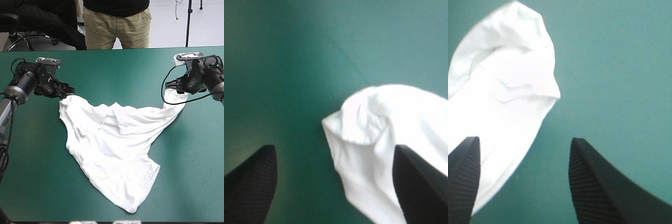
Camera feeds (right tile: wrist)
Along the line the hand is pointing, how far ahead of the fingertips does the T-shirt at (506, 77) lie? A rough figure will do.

4 in

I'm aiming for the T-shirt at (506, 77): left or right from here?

left

